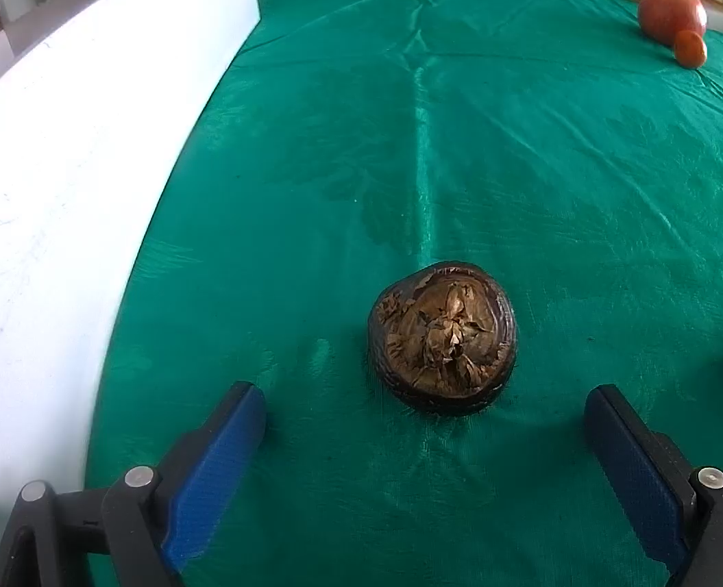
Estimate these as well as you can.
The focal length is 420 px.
proximity winner the point at column 431, row 159 vs the point at column 139, row 353: the point at column 139, row 353
measured distance the point at column 438, row 363 to the point at column 665, row 373: 3.1 inches
the point at column 634, row 43 range from camera: 10.1 inches
depth to the point at column 663, row 329: 4.6 inches
closest between the point at column 665, row 373 and the point at column 237, row 8: the point at column 665, row 373
the point at column 139, row 353 distance from the point at column 431, row 159: 5.6 inches
depth of the point at column 438, row 363: 4.0 inches
